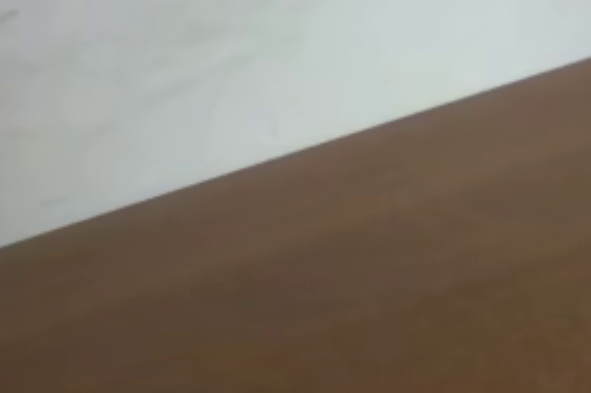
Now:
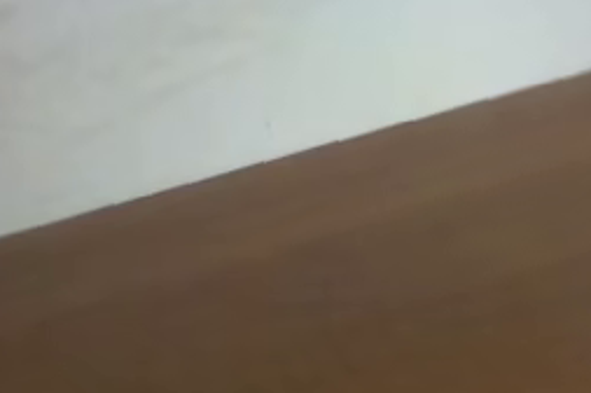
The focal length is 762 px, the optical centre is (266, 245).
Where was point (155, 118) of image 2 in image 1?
[161, 120]
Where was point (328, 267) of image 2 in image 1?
[338, 263]
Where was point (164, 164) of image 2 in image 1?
[172, 166]
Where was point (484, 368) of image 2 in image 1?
[498, 358]
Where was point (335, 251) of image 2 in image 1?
[345, 246]
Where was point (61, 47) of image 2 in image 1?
[66, 53]
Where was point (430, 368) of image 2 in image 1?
[444, 360]
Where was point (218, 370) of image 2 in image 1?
[231, 369]
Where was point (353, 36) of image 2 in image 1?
[357, 30]
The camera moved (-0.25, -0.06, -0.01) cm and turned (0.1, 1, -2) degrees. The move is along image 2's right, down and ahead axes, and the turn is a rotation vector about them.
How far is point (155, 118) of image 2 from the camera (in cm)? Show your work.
Match in image 1: (161, 120)
Lens distortion: small
Corrected for the turn = (161, 120) rotated by (-0.1, -1, 2) degrees = (152, 117)
Disparity in x = 152 - 155 = -3 px, too small to triangulate
Estimated depth: about 60.8 cm
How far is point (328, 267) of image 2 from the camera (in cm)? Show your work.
Match in image 1: (338, 263)
Lens distortion: small
Corrected for the turn = (338, 263) rotated by (-0.1, -1, 2) degrees = (324, 267)
Disparity in x = 324 - 328 = -4 px, too small to triangulate
Estimated depth: about 47.8 cm
